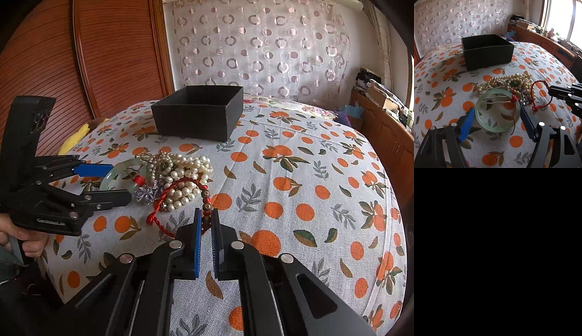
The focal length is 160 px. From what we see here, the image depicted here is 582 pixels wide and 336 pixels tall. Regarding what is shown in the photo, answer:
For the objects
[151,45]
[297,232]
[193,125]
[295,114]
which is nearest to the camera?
[297,232]

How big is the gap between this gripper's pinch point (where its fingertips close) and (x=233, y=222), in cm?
2.7

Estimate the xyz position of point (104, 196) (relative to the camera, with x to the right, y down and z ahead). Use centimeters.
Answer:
(-9.5, 2.1, 12.7)

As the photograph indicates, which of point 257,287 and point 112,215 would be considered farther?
point 112,215

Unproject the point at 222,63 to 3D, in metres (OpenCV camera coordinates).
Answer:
(0.202, -1.441, 1.698)

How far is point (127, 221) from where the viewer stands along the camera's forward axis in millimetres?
148

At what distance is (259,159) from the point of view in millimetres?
198

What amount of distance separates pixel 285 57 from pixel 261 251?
6.869ft

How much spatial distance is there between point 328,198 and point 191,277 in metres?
0.163

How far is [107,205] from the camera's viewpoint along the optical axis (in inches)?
5.00

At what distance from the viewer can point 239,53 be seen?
5.012 feet

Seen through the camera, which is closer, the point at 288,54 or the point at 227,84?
the point at 288,54

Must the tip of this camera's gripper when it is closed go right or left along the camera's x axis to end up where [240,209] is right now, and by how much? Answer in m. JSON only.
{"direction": "right", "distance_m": 0.032}

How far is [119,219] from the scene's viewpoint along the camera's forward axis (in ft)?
0.490

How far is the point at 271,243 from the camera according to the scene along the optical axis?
0.118m

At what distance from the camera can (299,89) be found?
1.525 meters

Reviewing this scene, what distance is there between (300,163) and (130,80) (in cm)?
115.9

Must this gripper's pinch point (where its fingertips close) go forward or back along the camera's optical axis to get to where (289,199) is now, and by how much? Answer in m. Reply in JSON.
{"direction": "forward", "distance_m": 0.019}

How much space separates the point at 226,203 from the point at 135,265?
0.108 m

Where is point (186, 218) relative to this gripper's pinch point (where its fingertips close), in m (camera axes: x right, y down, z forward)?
(-0.020, 0.005, 0.017)

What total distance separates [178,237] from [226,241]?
0.028 meters

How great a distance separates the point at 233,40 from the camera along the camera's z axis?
141.7cm

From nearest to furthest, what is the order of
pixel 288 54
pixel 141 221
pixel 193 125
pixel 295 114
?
1. pixel 141 221
2. pixel 193 125
3. pixel 295 114
4. pixel 288 54

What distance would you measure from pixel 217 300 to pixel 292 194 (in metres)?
0.126

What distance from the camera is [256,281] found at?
51mm

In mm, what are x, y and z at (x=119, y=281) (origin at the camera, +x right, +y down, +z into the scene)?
(-36, 45, 48)

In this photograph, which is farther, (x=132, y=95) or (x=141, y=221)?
(x=132, y=95)
